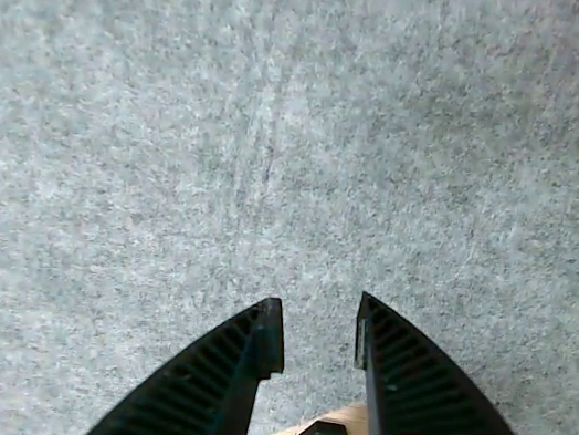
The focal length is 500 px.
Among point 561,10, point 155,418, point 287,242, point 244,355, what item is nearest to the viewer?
point 155,418

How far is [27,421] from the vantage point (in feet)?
0.74

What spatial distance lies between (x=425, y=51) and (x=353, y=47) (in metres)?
0.02

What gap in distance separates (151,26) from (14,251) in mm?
100

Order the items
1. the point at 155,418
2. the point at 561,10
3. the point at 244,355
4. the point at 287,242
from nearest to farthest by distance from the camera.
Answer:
1. the point at 155,418
2. the point at 244,355
3. the point at 561,10
4. the point at 287,242

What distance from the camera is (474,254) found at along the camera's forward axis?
0.19 meters

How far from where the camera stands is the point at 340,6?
0.515ft

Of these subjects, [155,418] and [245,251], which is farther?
[245,251]

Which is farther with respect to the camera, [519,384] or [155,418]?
[519,384]

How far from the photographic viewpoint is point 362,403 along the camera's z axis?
214 mm

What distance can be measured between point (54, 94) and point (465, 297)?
0.545ft

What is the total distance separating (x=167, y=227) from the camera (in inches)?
7.39

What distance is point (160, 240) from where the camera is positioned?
190 mm

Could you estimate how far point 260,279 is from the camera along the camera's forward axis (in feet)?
0.64

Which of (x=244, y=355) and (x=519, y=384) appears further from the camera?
(x=519, y=384)

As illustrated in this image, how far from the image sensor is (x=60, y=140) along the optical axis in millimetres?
176

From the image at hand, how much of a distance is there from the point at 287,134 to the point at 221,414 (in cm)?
10.6

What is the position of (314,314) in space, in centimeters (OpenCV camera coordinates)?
(1.0, 3.9, 20.0)

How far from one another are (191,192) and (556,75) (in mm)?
129

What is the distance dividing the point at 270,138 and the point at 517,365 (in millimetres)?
141

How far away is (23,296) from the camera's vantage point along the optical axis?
20.1cm

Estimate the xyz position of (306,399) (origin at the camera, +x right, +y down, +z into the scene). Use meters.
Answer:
(0.007, 0.078, 0.215)

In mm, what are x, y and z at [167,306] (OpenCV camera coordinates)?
(-49, 35, 201)
